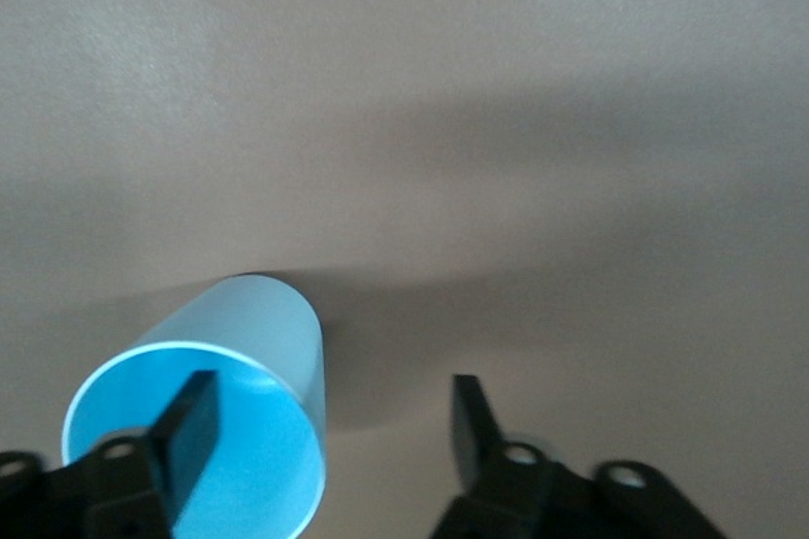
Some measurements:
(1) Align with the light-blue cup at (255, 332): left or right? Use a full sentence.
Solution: With respect to the fingers, the light-blue cup at (255, 332) is located on the left.
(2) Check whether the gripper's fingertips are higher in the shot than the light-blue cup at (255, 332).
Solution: No.
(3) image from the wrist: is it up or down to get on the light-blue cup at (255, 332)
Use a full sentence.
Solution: In the gripper's camera frame, the direction toward the light-blue cup at (255, 332) is up.
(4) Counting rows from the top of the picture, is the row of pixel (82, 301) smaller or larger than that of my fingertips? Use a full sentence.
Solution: The row number is smaller for pixel (82, 301).
